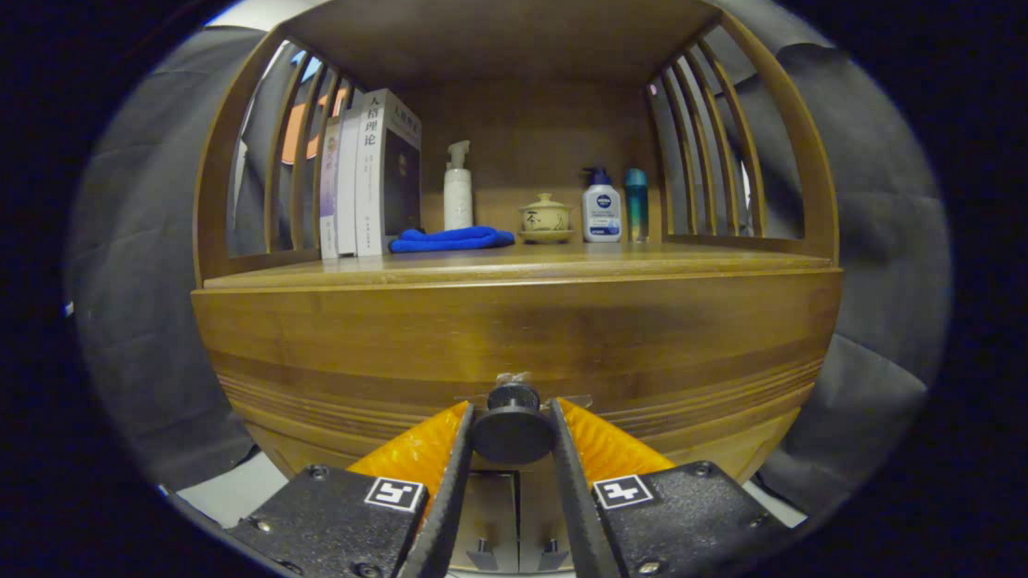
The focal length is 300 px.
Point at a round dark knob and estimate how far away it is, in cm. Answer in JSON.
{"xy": [514, 425], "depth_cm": 11.0}
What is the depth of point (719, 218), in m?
0.31
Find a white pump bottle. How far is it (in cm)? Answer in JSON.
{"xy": [458, 191], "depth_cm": 43.6}
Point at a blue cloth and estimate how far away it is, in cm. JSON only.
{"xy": [453, 239], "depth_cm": 34.9}
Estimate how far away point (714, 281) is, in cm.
13.2
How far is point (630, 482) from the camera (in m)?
0.06
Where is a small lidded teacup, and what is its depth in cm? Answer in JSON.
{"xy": [546, 218], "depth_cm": 40.9}
